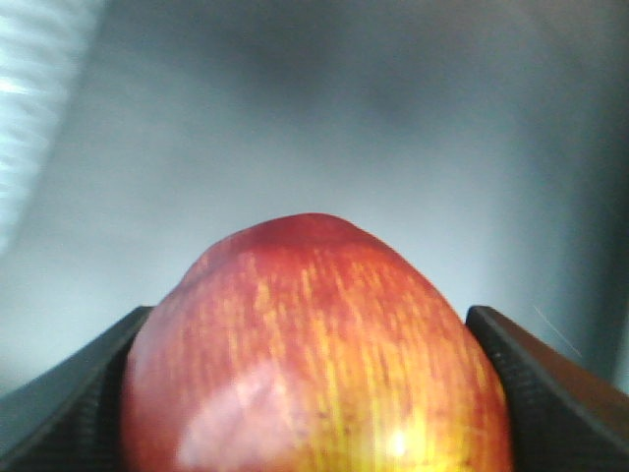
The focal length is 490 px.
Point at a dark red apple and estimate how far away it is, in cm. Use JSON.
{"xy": [302, 351], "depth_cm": 7.5}
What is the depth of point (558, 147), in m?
0.334
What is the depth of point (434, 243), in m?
0.327
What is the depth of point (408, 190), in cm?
32.8
